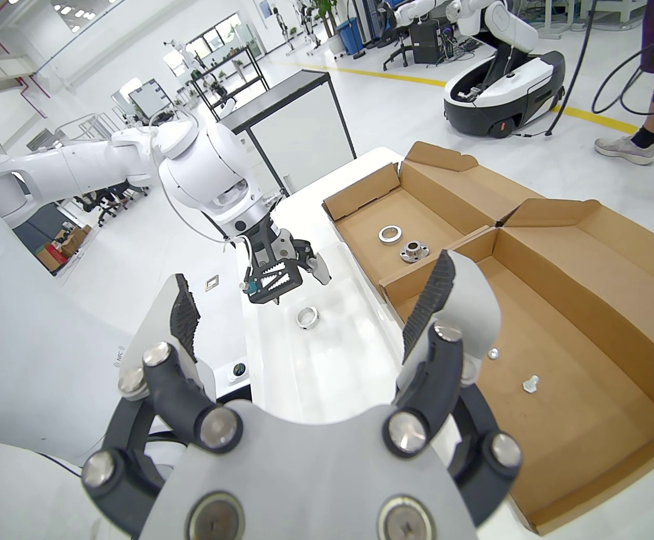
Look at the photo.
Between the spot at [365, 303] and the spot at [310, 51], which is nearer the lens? The spot at [365, 303]
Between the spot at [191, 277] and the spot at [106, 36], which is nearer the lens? The spot at [191, 277]
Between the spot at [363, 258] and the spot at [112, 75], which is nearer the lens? The spot at [363, 258]
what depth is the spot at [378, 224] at ~0.60 m
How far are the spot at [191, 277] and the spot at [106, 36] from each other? ~5.54 m
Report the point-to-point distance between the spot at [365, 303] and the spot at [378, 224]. ~0.22 m
